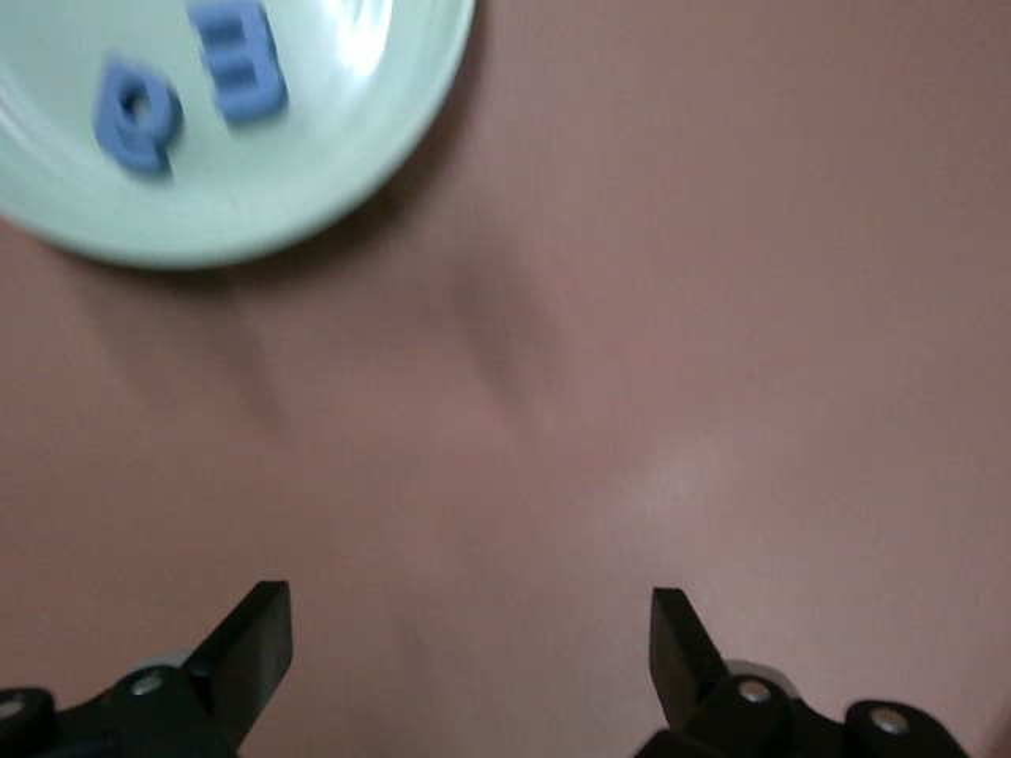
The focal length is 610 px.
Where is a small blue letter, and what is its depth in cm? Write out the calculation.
Pixel: (240, 56)
Edge pixels: (208, 67), (274, 47)
Span in the image = sqrt((274 - 208)**2 + (67 - 47)**2) = 69 px
Actual span ~ 2.3 cm
Distance from the camera = focal length * actual span / span in the image = 610 * 2.3 / 69 = 20.3 cm
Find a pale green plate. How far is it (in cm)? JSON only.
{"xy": [367, 63], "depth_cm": 21.2}
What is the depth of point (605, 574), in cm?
24.8
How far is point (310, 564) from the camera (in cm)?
24.1
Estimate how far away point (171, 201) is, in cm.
21.2
